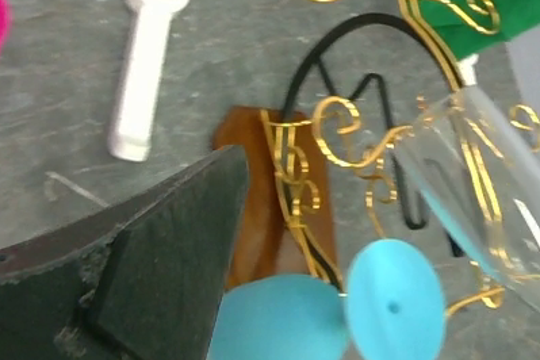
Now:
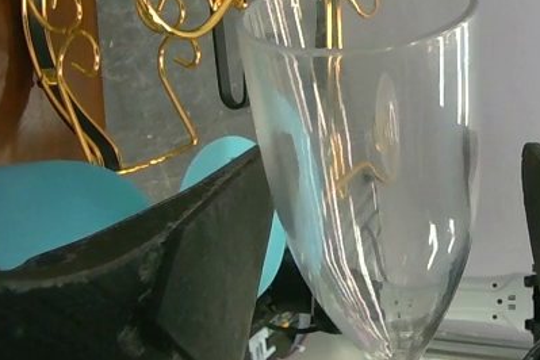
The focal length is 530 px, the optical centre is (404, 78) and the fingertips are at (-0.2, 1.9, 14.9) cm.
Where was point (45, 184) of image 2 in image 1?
[277, 286]
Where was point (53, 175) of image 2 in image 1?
[283, 283]
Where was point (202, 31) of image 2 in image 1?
[365, 162]
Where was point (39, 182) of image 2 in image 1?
[274, 285]
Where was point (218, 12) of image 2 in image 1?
[379, 147]
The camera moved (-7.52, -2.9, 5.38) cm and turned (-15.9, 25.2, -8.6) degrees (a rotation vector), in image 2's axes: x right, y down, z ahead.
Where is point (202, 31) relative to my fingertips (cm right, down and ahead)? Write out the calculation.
In image 1: (365, 162)
Lens distortion: small
Corrected for the turn = (365, 162) rotated by (15.9, -25.2, 8.6) degrees = (103, -14)
Disparity in x = 103 - 202 = -99 px
Pixels from centre = 103 - 404 = -301 px
Depth = (focal length · move right - pixels from centre · move ahead) / disparity = (530 · (-7.52) - (-301) · 5.38) / (-99) = (-3985.6 - (-1619.38)) / (-99) = -2366.22 / (-99) = 23.9 cm
Right of the camera = (x - centre x) · depth / focal length = (202 - 404) · 23.9 / 530 = -9.1 cm
Down from the camera = (y - centre y) · depth / focal length = (31 - 78) · 23.9 / 530 = -2.1 cm
From the fingertips = (right, down, depth) - fingertips = (-9.1, -2.1, 23.9) - (-0.2, 1.9, 14.9) = (-8.9, -4.0, 9.0) cm
Between the fingers? no
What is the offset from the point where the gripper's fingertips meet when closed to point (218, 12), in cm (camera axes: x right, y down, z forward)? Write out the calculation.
In image 1: (379, 147)
Lens distortion: small
Corrected for the turn = (379, 147) rotated by (15.9, -25.2, 8.6) degrees = (122, -29)
Disparity in x = 122 - 218 = -96 px
Pixels from centre = 122 - 404 = -282 px
Depth = (focal length · move right - pixels from centre · move ahead) / disparity = (530 · (-7.52) - (-282) · 5.38) / (-96) = (-3985.6 - (-1517.16)) / (-96) = -2468.44 / (-96) = 25.7 cm
Right of the camera = (x - centre x) · depth / focal length = (218 - 404) · 25.7 / 530 = -9.0 cm
Down from the camera = (y - centre y) · depth / focal length = (12 - 78) · 25.7 / 530 = -3.2 cm
From the fingertips = (right, down, depth) - fingertips = (-9.0, -3.2, 25.7) - (-0.2, 1.9, 14.9) = (-8.8, -5.1, 10.8) cm
Between the fingers? no
